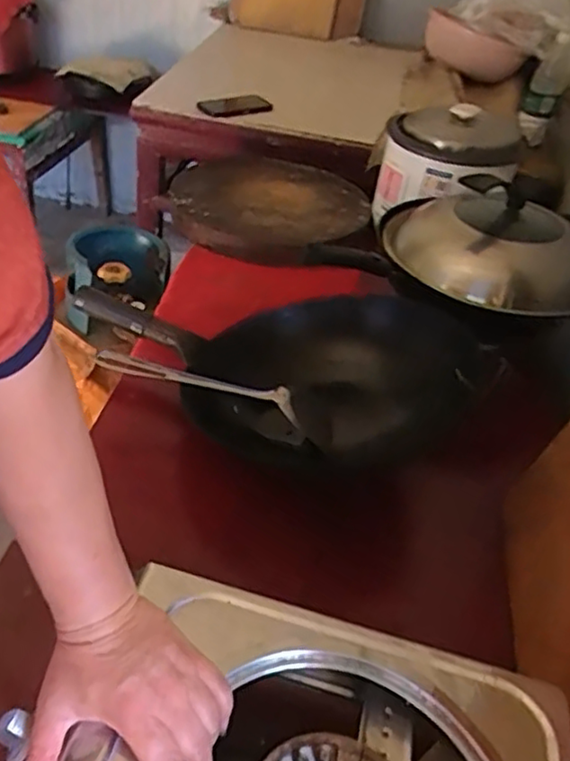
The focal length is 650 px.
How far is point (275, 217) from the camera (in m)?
1.244
